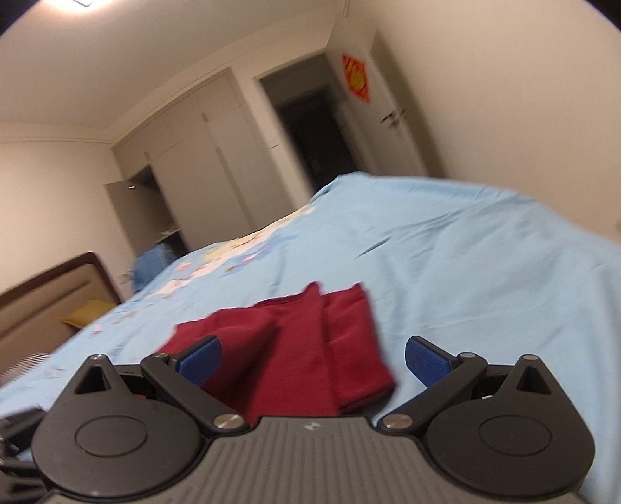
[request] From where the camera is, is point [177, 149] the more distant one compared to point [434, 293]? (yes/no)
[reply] yes
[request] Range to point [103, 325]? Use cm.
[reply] 102.8
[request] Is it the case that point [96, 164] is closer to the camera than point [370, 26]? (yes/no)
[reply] no
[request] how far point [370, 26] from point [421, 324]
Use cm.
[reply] 293.1
